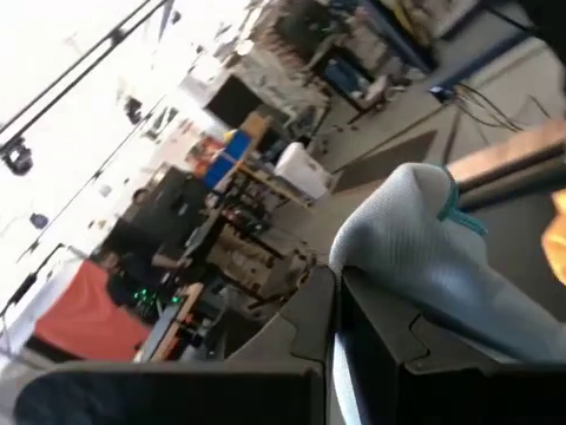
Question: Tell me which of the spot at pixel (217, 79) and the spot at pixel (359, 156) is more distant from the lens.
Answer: Looks like the spot at pixel (217, 79).

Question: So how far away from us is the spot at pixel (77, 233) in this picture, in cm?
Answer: Roughly 377 cm from the viewpoint.

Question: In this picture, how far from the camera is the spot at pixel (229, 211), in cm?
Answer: Around 368 cm.

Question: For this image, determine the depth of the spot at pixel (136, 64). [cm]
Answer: About 436 cm.

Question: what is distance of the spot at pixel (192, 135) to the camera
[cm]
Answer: It's about 458 cm away.

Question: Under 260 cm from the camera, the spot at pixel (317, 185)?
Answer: No.

